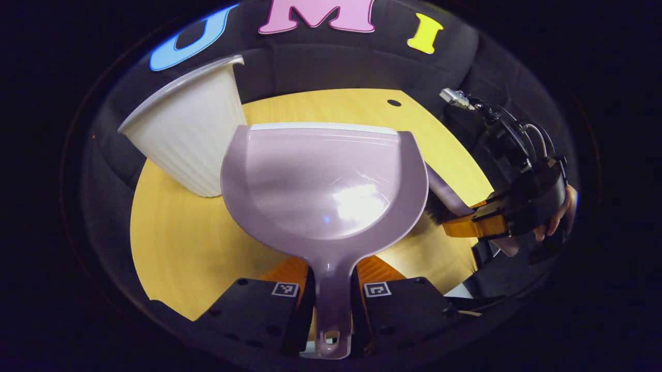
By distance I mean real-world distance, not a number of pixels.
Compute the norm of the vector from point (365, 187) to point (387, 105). Measured in 3D, the distance from point (365, 187) to point (387, 105) is 36.4 centimeters.
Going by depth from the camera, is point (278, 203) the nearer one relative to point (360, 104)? yes
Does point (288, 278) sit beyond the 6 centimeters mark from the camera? yes
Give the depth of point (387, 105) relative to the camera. The z-distance from the camera to point (387, 105) is 38.2 centimeters.
